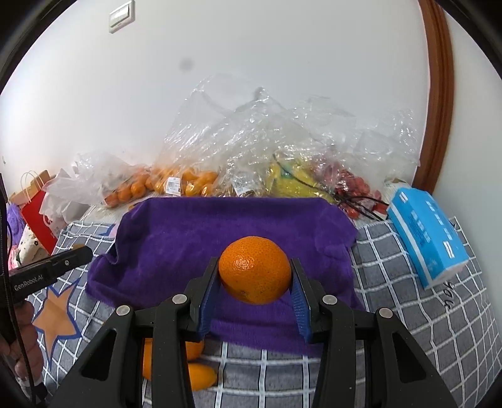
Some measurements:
Please tell me the depth of the bright orange dimpled tangerine seen at x=253, y=266 as seen from the camera. [cm] Answer: around 9.5 centimeters
Estimate the camera's range to the grey checked cloth. [cm] Answer: around 20.1 centimeters
Determine whether the bright orange dimpled tangerine seen at x=253, y=266 is narrower than 2 centimeters. (Y/N) Answer: N
What's the distance from my viewpoint to the purple towel seen at x=166, y=241? [cm] Answer: around 29.3 centimeters
